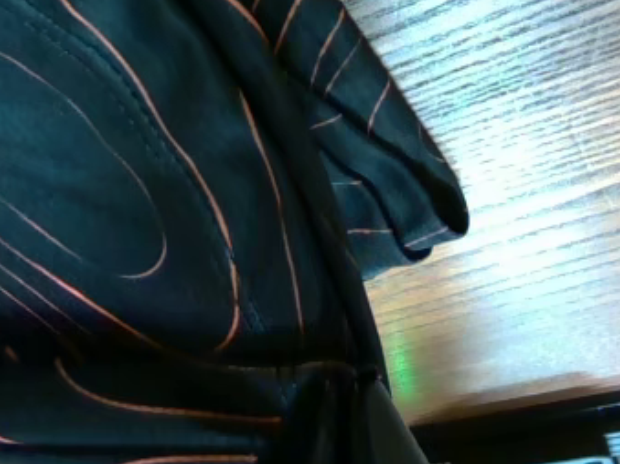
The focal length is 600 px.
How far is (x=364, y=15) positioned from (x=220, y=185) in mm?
44

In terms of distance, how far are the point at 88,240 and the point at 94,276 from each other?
15 millimetres

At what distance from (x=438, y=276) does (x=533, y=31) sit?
93mm

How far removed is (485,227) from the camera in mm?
156

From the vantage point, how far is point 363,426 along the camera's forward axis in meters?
0.075

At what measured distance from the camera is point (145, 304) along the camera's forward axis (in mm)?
158

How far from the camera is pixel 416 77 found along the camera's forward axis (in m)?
0.109

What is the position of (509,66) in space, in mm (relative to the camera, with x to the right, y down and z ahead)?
(37, -31, 107)

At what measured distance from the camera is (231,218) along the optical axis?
0.414 ft

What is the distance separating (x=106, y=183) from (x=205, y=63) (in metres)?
0.040

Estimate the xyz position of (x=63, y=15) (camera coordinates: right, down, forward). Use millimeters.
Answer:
(-39, -34, 92)

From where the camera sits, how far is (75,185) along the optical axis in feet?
0.409

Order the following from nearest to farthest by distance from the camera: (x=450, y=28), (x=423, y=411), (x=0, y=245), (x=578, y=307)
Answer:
(x=450, y=28)
(x=0, y=245)
(x=578, y=307)
(x=423, y=411)

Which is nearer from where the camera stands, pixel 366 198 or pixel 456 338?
pixel 366 198

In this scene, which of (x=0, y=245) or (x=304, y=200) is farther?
(x=0, y=245)

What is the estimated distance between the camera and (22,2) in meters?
0.091

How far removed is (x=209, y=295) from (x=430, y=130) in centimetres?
6.8

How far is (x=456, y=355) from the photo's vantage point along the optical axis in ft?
0.784

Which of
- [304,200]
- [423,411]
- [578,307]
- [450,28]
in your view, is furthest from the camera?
[423,411]

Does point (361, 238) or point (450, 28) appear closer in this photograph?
point (450, 28)

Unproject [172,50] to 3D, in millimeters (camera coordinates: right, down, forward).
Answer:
(-22, -30, 96)

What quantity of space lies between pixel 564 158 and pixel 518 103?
2.4 cm

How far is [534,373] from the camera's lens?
0.264m
